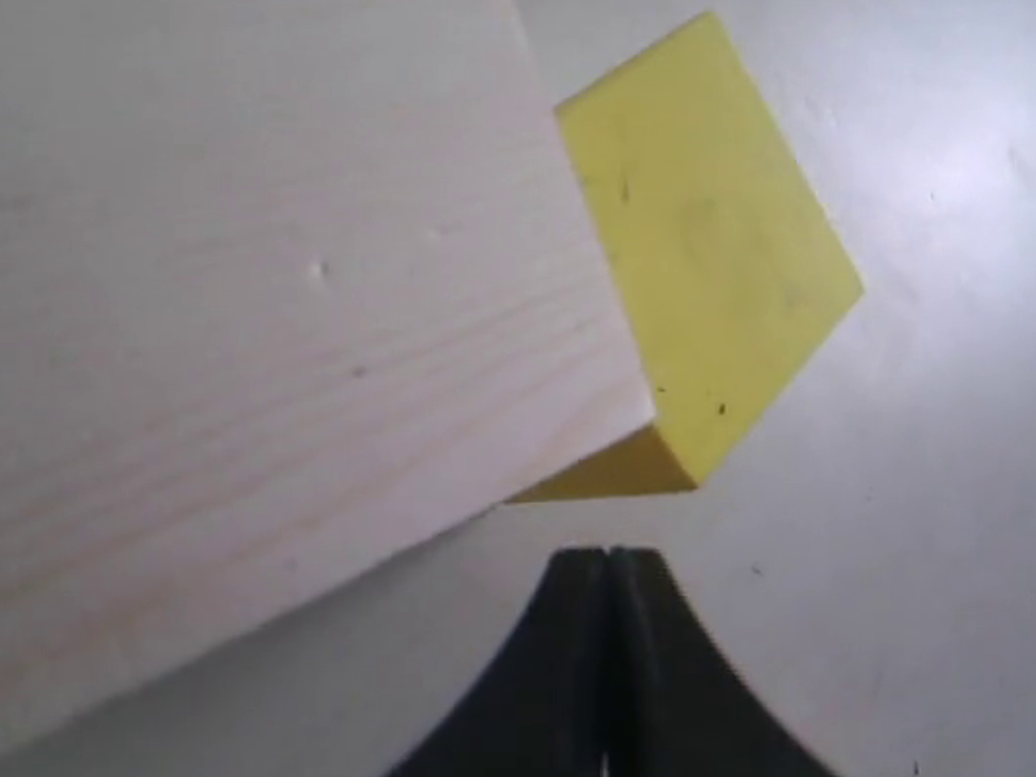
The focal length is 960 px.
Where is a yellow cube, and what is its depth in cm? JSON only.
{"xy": [733, 267], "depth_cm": 16.2}
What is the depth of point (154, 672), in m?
0.083
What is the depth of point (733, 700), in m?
0.083
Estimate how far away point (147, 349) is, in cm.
8.5
